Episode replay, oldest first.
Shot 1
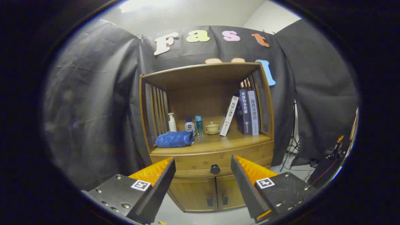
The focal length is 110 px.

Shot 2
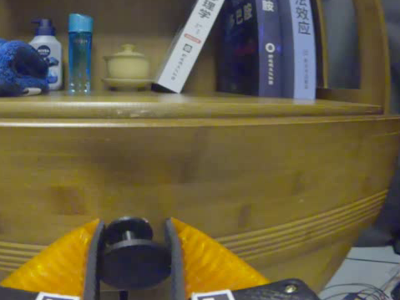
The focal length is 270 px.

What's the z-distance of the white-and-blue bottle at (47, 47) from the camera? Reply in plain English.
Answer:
Along the camera's viewing axis, the white-and-blue bottle at (47, 47) is 0.357 m out.
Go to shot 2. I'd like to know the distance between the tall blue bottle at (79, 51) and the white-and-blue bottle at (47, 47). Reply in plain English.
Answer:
As the crow flies, the tall blue bottle at (79, 51) to the white-and-blue bottle at (47, 47) is 0.058 m.
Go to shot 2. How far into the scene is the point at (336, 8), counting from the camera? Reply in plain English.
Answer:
Along the camera's viewing axis, the point at (336, 8) is 0.686 m out.
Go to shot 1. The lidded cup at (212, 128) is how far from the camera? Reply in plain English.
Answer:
The camera is separated from the lidded cup at (212, 128) by 0.636 m.
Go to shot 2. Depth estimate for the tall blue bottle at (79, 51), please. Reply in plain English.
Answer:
In camera coordinates, the tall blue bottle at (79, 51) has a depth of 0.371 m.
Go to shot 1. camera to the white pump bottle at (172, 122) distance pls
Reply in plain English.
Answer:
The distance between the lens and the white pump bottle at (172, 122) is 0.647 m.
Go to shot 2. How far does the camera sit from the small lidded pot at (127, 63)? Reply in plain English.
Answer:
The camera's distance to the small lidded pot at (127, 63) comes out to 0.375 m.
